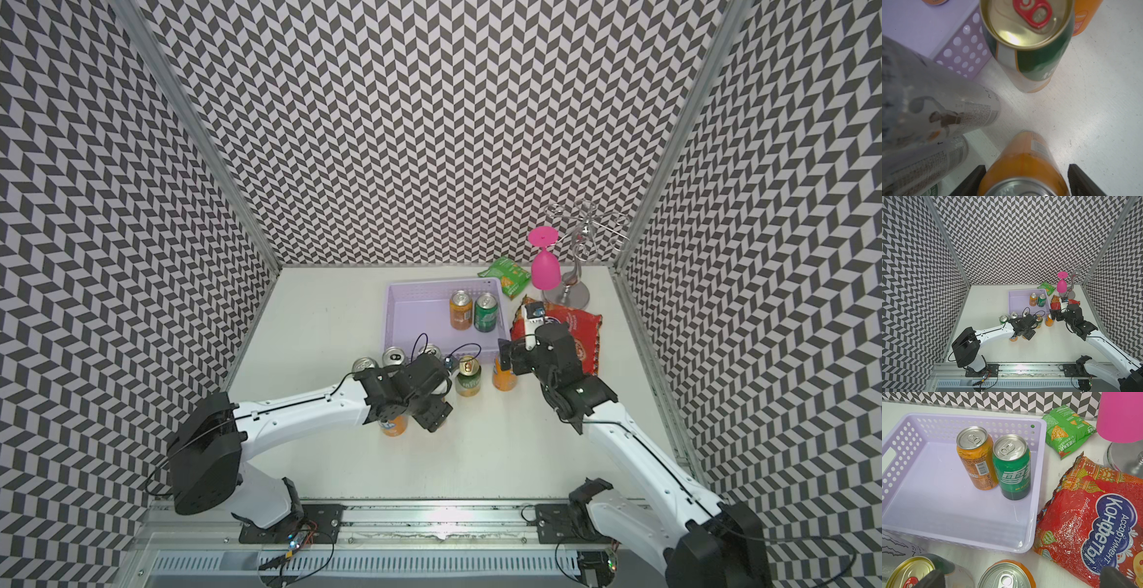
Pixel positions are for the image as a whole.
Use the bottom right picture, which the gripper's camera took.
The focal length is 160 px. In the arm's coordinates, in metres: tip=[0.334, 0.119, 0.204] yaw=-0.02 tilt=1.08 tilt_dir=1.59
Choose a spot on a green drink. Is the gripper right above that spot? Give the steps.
Green drink: at (1012, 470)
Where the gripper would land: (1019, 587)
Gap right in the picture ≈ -0.008 m
Gap up in the picture ≈ 0.151 m
Picture right, in the arm's axes = (cos(yaw), sin(yaw)) = (cos(-0.02), sin(-0.02)) = (1.000, -0.020)
Picture up, in the arm's axes = (-sin(yaw), cos(yaw)) = (0.020, 1.000)
Move = gap right × picture right + gap up × picture up = -0.008 × (1.000, -0.020) + 0.151 × (0.020, 1.000) = (-0.005, 0.151) m
Goal = tip + move = (0.334, 0.119) + (-0.005, 0.151) = (0.329, 0.270) m
Length of the move = √((-0.005)² + 0.151²) = 0.151 m
Lined up (within 0.02 m)? 0.151 ≥ 0.02, so no
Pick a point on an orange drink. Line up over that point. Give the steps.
Orange drink: at (977, 460)
Where the gripper would land: (1019, 587)
Gap right in the picture ≈ -0.070 m
Gap up in the picture ≈ 0.176 m
Picture right, in the arm's axes = (cos(yaw), sin(yaw)) = (cos(-0.02), sin(-0.02)) = (1.000, -0.020)
Picture up, in the arm's axes = (-sin(yaw), cos(yaw)) = (0.020, 1.000)
Move = gap right × picture right + gap up × picture up = -0.070 × (1.000, -0.020) + 0.176 × (0.020, 1.000) = (-0.066, 0.177) m
Goal = tip + move = (0.334, 0.119) + (-0.066, 0.177) = (0.268, 0.296) m
Length of the move = √((-0.066)² + 0.177²) = 0.189 m
Lined up to begin with (within 0.02 m)? 0.189 ≥ 0.02, so no
